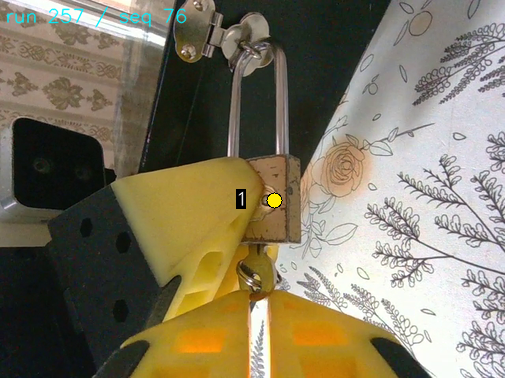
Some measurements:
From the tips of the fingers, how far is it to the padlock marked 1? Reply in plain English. The padlock marked 1 sits 3.3 cm from the gripper's fingertips.
